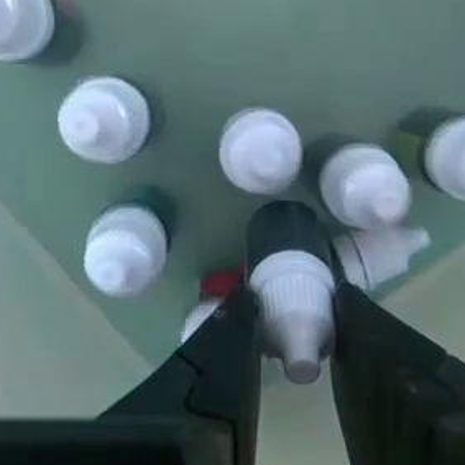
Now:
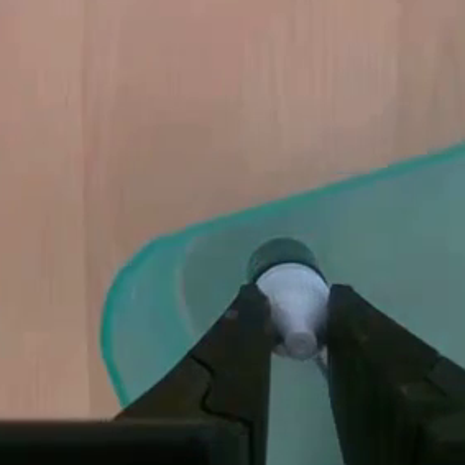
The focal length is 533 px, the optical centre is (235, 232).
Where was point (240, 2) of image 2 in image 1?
out of view
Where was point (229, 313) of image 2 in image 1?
on the gripper
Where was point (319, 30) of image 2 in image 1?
out of view
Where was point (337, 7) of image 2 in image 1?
out of view
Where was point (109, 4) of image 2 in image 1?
out of view
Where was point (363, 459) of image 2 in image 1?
on the gripper
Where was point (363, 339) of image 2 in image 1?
on the gripper
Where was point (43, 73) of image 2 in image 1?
out of view
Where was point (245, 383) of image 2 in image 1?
on the gripper
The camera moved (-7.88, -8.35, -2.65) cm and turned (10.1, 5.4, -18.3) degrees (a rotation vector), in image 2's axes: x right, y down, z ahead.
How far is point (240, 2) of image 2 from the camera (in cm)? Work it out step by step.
Match in image 1: out of view, so can't triangulate
Depth by eye ≈ 15.5 cm
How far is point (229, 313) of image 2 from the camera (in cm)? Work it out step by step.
Match in image 1: it moves with the camera, so can't triangulate
Depth by eye ≈ 9.1 cm
